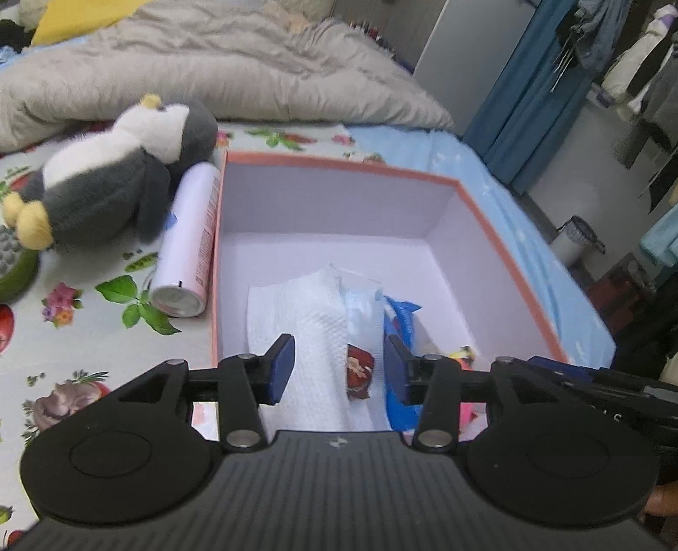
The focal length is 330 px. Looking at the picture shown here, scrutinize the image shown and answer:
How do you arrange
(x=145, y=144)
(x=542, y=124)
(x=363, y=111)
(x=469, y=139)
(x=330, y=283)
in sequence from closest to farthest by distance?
(x=330, y=283) → (x=145, y=144) → (x=363, y=111) → (x=542, y=124) → (x=469, y=139)

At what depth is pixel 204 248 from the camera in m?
0.318

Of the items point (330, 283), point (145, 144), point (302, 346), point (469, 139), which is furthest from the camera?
point (469, 139)

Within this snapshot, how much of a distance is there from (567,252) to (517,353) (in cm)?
180.4

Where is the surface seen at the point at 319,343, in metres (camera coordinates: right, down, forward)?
(-0.015, 0.052, 0.246)

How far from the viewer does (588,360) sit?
1.478 feet

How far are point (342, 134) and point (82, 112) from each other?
0.524 m

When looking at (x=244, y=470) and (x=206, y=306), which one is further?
(x=206, y=306)

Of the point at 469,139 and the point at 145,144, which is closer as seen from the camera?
the point at 145,144

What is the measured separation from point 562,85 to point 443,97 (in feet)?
2.691

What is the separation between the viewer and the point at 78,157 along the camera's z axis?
0.251 m

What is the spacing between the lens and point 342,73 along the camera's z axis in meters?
0.694

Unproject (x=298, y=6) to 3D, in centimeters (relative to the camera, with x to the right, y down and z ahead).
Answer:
(-23.0, -149.0, 134.3)

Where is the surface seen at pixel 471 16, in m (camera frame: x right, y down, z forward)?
(0.765, -1.488, 1.312)

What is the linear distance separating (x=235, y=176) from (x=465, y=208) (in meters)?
0.291

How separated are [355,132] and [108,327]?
0.589 meters

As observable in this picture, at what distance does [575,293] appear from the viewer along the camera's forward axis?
56.0 cm

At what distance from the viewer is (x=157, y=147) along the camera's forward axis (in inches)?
12.98

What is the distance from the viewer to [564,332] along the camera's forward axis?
0.464m

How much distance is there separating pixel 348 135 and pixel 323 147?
9.5cm

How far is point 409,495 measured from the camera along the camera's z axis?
0.144 feet

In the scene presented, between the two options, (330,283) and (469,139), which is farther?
(469,139)

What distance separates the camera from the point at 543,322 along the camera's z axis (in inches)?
11.26
